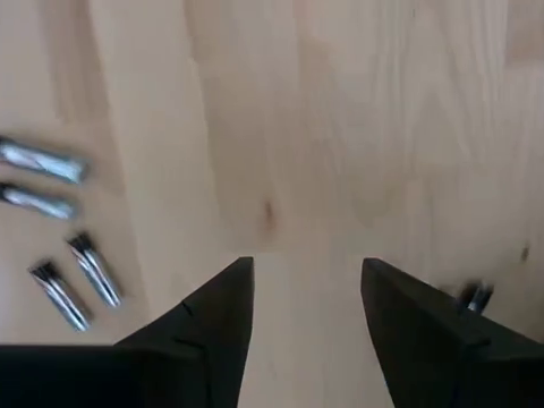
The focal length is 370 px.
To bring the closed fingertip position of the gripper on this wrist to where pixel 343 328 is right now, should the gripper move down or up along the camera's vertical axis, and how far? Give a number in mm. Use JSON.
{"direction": "down", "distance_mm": 48}

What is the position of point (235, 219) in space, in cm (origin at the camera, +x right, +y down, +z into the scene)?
(-1.9, 0.8, 18.8)

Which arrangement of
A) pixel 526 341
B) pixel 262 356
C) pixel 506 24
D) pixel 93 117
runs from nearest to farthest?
1. pixel 526 341
2. pixel 506 24
3. pixel 93 117
4. pixel 262 356

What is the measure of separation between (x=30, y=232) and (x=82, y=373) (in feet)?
0.647

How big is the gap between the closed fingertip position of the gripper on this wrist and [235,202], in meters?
0.086

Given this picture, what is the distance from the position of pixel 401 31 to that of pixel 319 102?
1.88 inches

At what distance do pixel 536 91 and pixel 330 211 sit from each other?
108 mm

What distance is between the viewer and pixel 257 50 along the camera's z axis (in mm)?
170

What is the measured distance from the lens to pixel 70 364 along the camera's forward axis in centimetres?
3.5

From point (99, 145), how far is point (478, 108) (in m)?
0.184

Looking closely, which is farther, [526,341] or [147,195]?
[147,195]

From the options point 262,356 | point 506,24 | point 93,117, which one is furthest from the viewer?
point 262,356

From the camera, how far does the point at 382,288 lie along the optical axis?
0.293 feet

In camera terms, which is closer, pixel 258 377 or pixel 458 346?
pixel 458 346

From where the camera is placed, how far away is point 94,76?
17.8cm

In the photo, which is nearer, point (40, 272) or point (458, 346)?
point (458, 346)

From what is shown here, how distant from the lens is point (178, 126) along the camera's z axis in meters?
0.180

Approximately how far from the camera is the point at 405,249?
18.6 cm

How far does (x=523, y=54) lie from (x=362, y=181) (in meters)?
0.090

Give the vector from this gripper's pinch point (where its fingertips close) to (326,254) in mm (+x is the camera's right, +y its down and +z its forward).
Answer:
(16, 7, 80)

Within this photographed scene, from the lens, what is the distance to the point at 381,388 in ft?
0.668

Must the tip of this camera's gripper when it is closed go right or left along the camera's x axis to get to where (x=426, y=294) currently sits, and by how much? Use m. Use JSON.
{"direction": "right", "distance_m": 0.022}

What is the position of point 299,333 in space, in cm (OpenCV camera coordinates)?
(1.5, 7.1, 20.0)

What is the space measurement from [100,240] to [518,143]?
8.44 inches

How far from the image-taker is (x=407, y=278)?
91 mm

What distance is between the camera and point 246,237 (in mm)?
190

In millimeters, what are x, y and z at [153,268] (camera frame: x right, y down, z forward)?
(-63, 34, 197)
